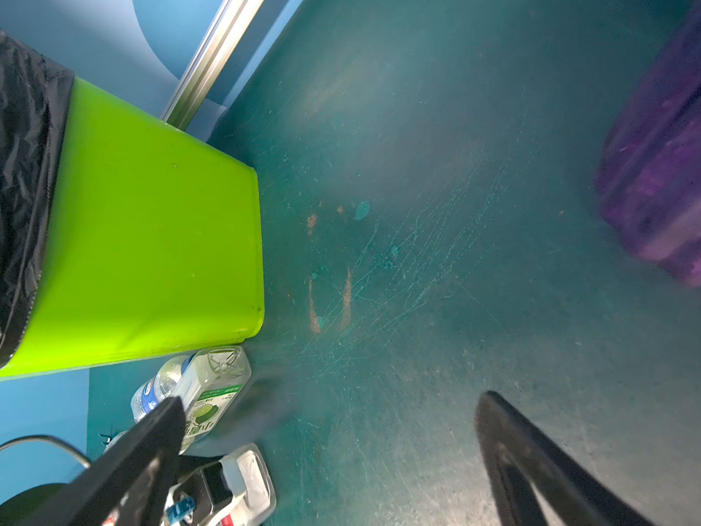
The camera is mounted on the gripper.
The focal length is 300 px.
- Say whether the lime-green bin at (150,286) is less than 5 inches from the pincer tips. True or false?
- False
